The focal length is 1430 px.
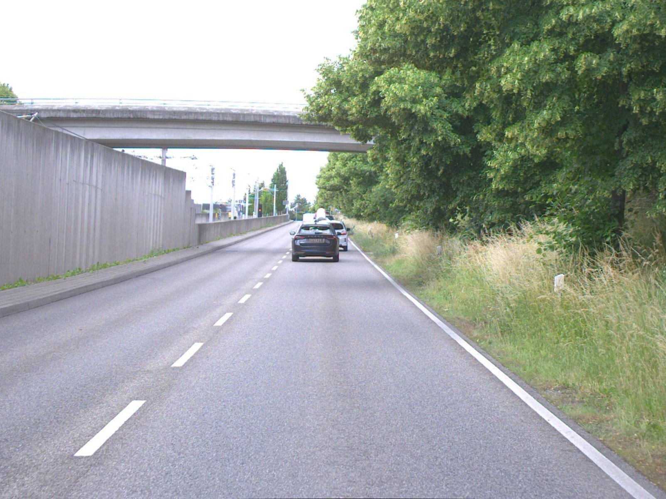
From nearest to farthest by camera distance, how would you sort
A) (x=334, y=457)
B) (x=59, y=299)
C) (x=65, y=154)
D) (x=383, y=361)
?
(x=334, y=457) → (x=383, y=361) → (x=59, y=299) → (x=65, y=154)

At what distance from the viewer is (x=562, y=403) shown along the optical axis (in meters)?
12.5

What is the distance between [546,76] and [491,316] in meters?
5.25

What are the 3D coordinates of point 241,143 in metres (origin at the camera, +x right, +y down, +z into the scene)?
(-4.44, -5.11, 69.28)

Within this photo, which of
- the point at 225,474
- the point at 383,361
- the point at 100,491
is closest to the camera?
the point at 100,491

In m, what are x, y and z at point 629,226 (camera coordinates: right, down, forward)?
(4.32, -0.33, 20.71)

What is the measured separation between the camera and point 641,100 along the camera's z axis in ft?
63.5

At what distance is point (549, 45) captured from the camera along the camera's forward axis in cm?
2187

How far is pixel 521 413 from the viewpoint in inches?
470

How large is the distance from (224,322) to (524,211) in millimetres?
11862

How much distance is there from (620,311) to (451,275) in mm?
17987

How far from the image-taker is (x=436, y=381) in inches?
562

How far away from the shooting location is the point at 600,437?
1060 centimetres

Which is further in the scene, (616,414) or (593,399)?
(593,399)

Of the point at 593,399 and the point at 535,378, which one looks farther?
the point at 535,378

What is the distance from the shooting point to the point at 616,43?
837 inches

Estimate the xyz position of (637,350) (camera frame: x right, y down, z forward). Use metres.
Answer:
(2.96, 0.97, 13.85)

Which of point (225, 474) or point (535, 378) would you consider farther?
point (535, 378)

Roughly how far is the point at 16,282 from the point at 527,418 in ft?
56.9

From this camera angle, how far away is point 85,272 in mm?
34049

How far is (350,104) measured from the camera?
3435 centimetres

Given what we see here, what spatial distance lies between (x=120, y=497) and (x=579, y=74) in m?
15.2

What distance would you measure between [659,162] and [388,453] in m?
11.3
